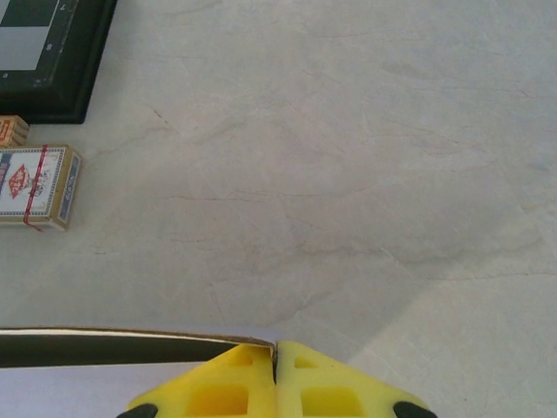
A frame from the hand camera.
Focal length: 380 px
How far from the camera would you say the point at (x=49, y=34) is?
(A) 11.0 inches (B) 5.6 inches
(A) 11.0 inches
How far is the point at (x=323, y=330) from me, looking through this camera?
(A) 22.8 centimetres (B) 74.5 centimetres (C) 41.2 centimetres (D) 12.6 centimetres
(A) 22.8 centimetres
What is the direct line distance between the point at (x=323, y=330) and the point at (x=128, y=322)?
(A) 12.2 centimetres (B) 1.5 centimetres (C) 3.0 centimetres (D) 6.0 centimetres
(A) 12.2 centimetres
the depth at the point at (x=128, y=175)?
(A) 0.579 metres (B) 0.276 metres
(B) 0.276 metres
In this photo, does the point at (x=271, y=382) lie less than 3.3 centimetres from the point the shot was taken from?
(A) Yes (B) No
(B) No
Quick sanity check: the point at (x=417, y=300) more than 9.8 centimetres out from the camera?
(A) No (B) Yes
(B) Yes
